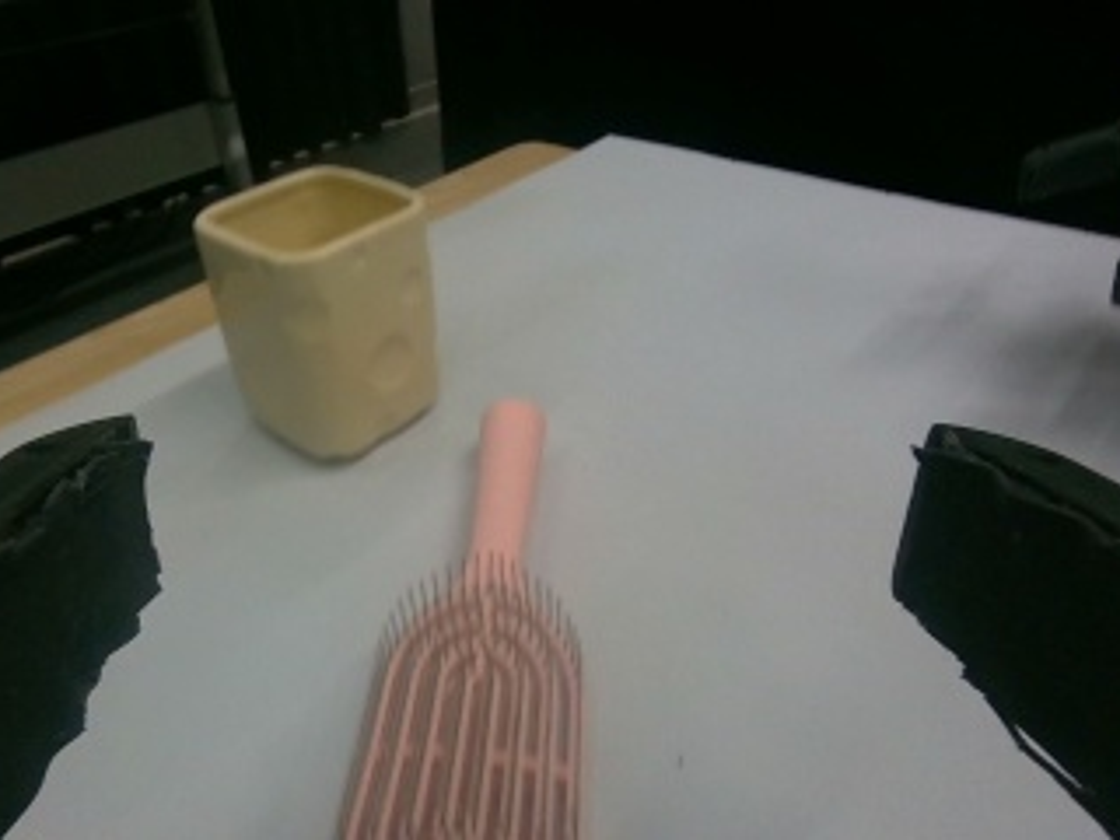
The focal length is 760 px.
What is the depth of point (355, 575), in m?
0.313
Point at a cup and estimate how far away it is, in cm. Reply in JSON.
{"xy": [313, 253], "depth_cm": 29.8}
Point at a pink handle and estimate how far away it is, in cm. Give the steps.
Position in the image: (516, 418)
Endpoints: (478, 488), (533, 496)
Size in pixels = √((533 − 478)² + (496 − 488)²) = 56 px
Actual size ≈ 2.3 cm
Distance from the camera = focal length × actual size / size in pixels = 760 × 2.3 / 56 = 31.2 cm
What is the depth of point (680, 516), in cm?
32.9
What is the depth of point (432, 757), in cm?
24.3
